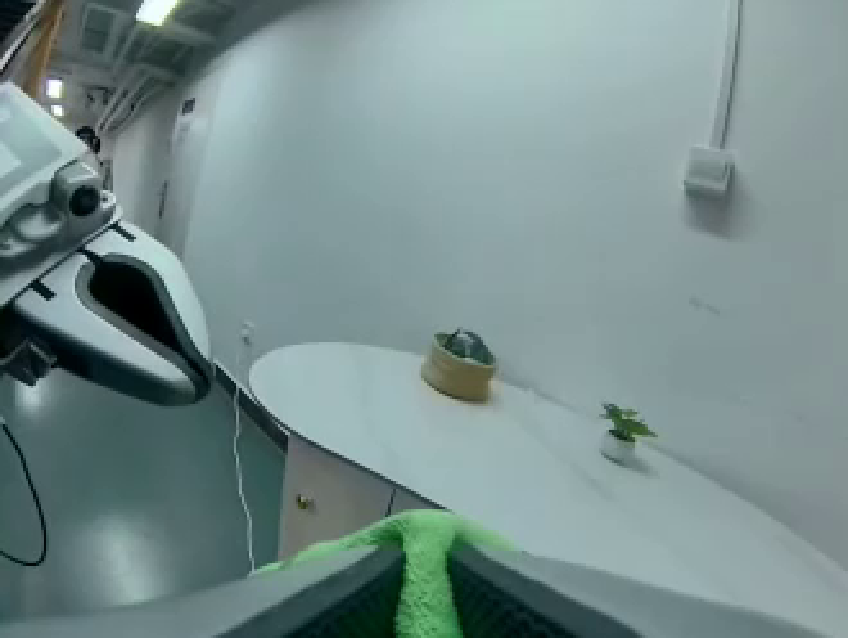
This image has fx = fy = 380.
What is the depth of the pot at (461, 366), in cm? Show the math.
True size ≈ 13.3 cm
Opposite edges: (429, 352), (491, 377)
Apparent size = √((491 - 429)² + (377 - 352)²) = 67 px
Distance = focal length · true size / apparent size = 380 · 13.3 / 67 = 75.4 cm
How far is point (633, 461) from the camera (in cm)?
66.4
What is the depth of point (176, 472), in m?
1.35
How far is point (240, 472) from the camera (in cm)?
148.1
